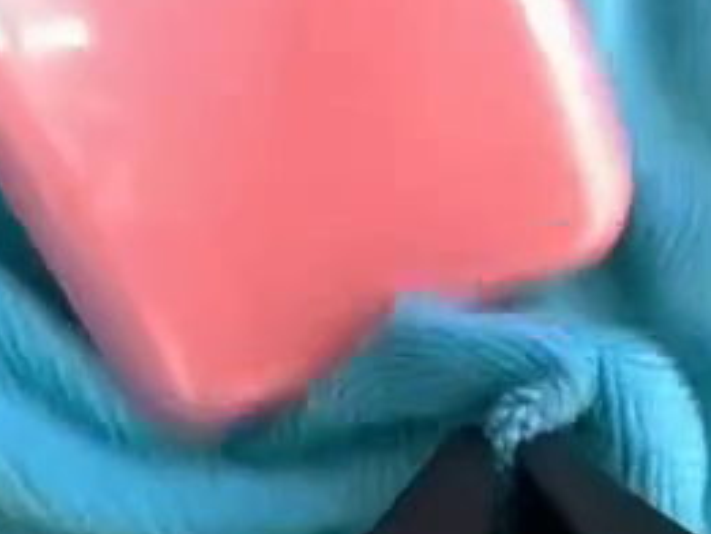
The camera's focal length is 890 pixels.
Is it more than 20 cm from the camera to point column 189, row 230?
No

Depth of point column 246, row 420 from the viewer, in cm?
11.5

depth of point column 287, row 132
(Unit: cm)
10.8

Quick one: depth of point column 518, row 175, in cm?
11.1

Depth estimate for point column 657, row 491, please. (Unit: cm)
10.0

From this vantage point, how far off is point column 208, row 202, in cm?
10.8

